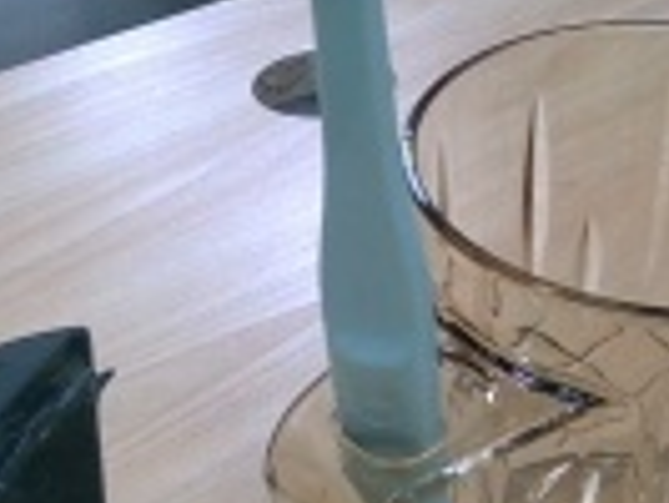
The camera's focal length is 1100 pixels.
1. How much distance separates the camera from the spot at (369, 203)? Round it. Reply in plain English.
Close to 4 inches.
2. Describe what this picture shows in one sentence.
A pale blue-green handled object stands upright beside amber-tinted glassware on a light wood-grain table, with part of a dark object at the lower left.
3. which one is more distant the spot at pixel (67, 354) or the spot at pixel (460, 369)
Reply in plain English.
It would be the spot at pixel (460, 369).
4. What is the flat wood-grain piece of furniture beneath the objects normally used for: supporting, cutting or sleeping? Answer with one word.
Supporting
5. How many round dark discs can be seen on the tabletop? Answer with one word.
One
